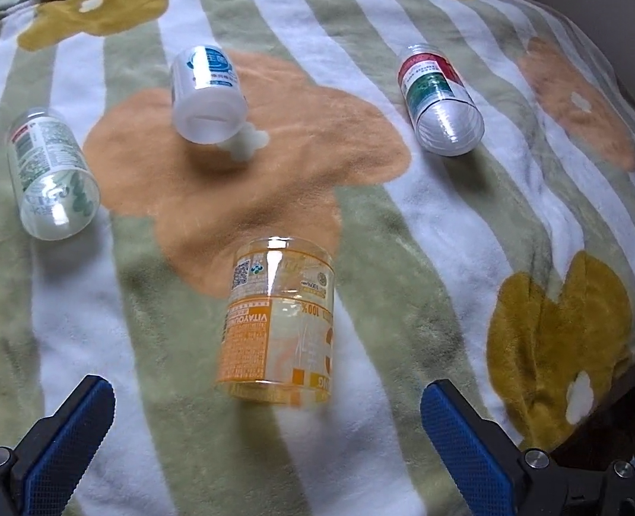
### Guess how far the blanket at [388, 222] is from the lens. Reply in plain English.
It's roughly 26.6 centimetres from the lens.

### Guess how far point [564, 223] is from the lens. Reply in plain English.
It's roughly 30.5 centimetres from the lens.

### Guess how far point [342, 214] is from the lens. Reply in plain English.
It's roughly 26.7 centimetres from the lens.

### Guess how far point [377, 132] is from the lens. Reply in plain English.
It's roughly 31.6 centimetres from the lens.

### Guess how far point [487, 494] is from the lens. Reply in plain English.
It's roughly 6.7 centimetres from the lens.

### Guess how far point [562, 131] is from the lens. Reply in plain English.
It's roughly 40.9 centimetres from the lens.

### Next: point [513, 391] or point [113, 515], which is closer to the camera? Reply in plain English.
Point [113, 515] sits closer.

